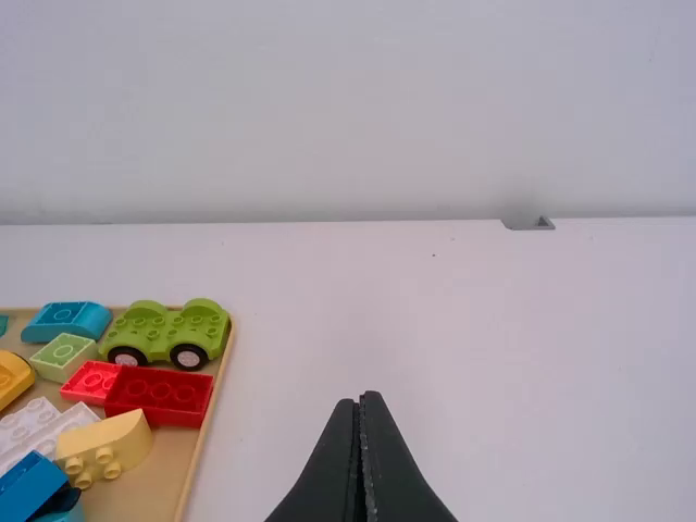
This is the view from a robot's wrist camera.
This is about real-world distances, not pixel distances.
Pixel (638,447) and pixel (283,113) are 47.9cm apart.
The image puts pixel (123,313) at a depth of 36.7cm.
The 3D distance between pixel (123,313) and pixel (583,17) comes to 56.5cm.
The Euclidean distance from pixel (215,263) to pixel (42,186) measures 28.4cm.
